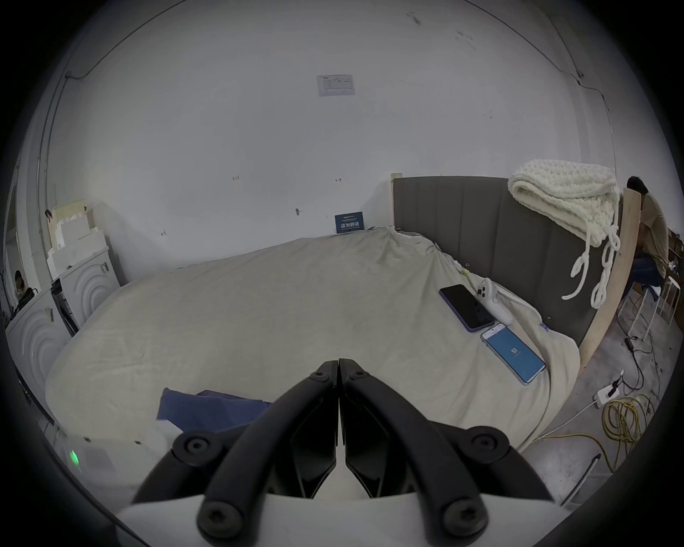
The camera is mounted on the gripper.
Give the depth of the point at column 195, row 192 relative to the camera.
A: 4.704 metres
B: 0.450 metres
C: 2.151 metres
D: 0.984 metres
D: 0.984 metres
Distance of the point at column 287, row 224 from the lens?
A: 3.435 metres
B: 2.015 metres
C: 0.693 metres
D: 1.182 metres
D: 1.182 metres
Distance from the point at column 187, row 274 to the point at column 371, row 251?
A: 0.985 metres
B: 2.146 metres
A: 0.985 metres
